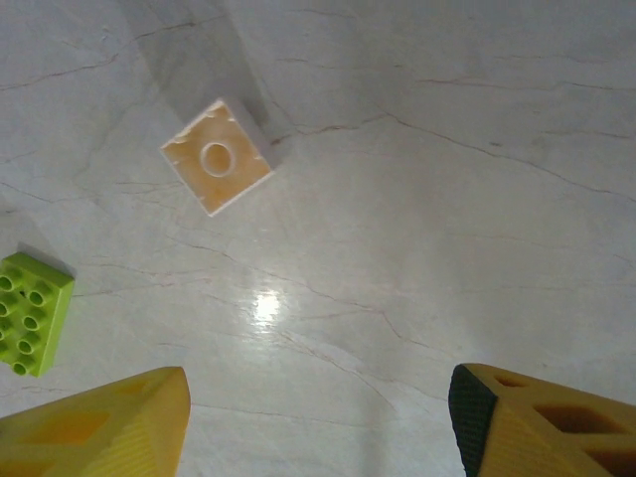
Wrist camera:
[request] Should you shift left or right to be lined up with the lime green studded plastic brick?
Options: right | left
[reply] left
[request] Compute the up-down displacement of the beige lego at pixel <217, 154> from the gripper's pointing axis in the gripper frame.
Options: 3.7cm up | 3.7cm down
[reply] 3.7cm up
[request] For the next grasp on the beige lego at pixel <217, 154>, shift left or shift right?
Options: left | right
[reply] left
[request] How far away along the pointing direction is the lime green studded plastic brick from the gripper fingertips?
Options: 5.1cm | 14.0cm | 8.4cm
[reply] 8.4cm
